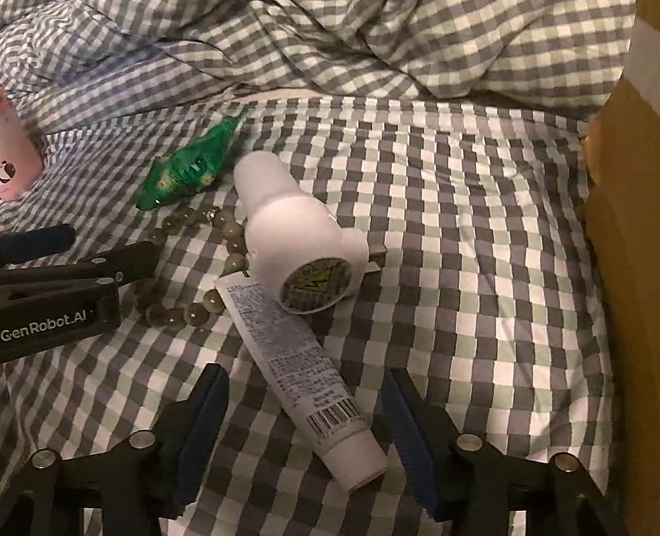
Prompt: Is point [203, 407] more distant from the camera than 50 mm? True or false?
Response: True.

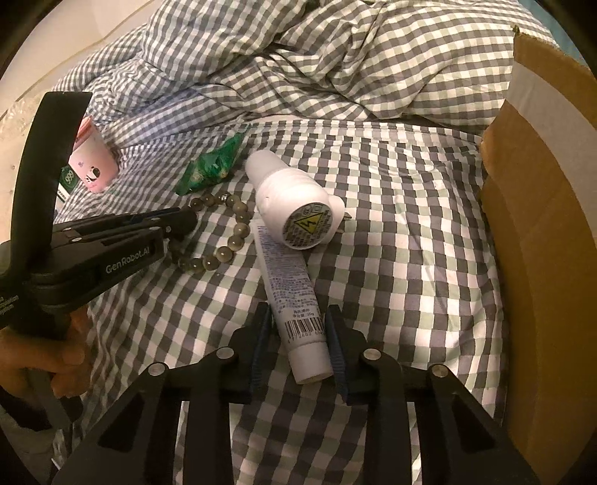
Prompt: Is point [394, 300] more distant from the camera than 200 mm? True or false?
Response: False.

